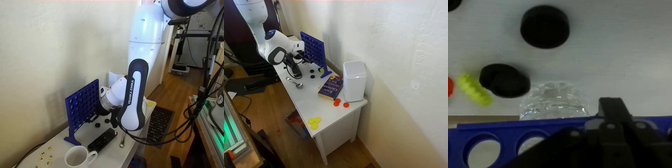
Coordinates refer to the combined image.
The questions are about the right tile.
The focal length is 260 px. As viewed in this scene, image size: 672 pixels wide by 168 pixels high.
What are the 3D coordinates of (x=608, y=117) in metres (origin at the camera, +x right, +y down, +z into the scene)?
(0.026, 0.018, 0.139)

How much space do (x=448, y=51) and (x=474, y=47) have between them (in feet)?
0.064

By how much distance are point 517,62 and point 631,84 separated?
109 millimetres

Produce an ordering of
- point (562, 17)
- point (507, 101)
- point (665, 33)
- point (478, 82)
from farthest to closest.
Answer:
point (507, 101) > point (478, 82) > point (665, 33) > point (562, 17)

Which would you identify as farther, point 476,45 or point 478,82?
point 478,82

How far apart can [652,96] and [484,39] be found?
17.5 centimetres

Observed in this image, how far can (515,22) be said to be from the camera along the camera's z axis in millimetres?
170

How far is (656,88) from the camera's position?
0.252 meters

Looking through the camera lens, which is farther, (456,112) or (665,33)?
(456,112)

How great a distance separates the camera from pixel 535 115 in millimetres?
226

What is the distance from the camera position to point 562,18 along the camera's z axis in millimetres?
161

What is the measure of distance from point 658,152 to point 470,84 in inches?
6.51

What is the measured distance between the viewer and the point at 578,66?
8.51 inches

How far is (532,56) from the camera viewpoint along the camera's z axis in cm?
20.1

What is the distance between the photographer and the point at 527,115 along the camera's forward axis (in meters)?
0.230

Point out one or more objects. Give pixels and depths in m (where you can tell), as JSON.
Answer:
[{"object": "clear glass", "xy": [553, 100]}, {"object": "yellow chip", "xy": [475, 89], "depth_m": 0.221}]

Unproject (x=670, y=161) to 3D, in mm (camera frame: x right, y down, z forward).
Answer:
(40, 28, 93)

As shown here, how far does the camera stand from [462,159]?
0.505 feet
